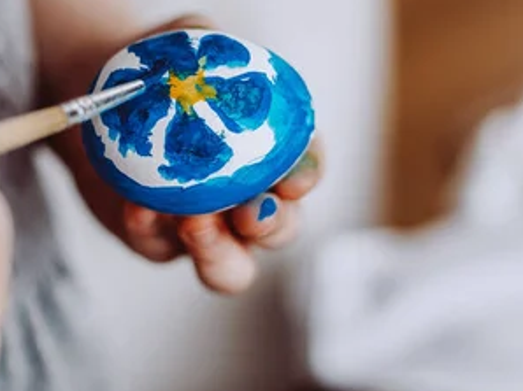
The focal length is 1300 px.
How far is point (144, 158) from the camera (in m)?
0.315
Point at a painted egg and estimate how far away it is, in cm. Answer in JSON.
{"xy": [199, 123], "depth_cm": 31.9}
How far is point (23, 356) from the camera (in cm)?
36.6
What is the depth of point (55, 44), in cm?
37.5
